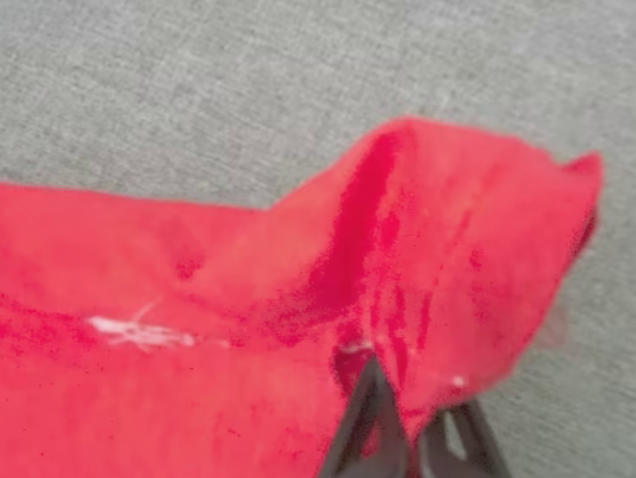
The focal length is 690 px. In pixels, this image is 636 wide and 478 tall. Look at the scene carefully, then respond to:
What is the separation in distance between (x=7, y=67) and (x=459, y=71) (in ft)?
0.389

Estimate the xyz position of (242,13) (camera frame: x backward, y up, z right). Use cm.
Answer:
(-19.2, 5.9, -1.9)

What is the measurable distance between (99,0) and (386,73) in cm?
8.0

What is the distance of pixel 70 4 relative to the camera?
0.653ft

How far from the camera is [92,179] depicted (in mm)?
183

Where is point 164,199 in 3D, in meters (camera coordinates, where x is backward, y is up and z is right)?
(-0.172, 0.009, -0.036)

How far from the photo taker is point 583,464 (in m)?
0.148

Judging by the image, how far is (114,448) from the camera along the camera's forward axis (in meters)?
0.154

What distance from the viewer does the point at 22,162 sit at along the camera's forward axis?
187 mm

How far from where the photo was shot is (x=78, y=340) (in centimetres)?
15.7

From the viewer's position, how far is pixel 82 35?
196 mm

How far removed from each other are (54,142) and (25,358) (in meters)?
0.058

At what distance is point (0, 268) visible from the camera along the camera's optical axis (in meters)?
0.158

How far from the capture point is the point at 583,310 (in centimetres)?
15.8

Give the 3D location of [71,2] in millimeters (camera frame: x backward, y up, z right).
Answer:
(-199, 62, -65)
